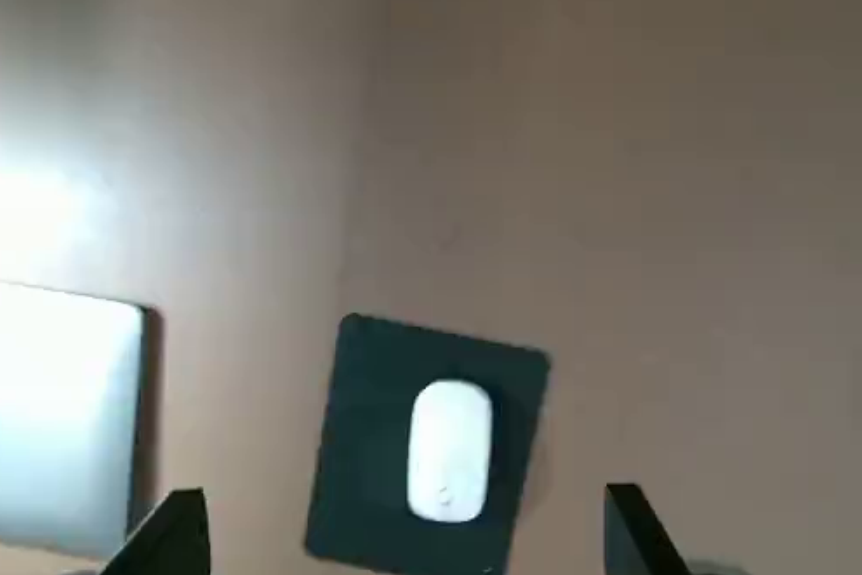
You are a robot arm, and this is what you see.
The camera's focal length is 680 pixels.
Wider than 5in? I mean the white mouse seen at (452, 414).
No
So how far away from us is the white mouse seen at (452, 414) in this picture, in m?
About 0.486m
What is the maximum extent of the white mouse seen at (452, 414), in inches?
About 4.3in
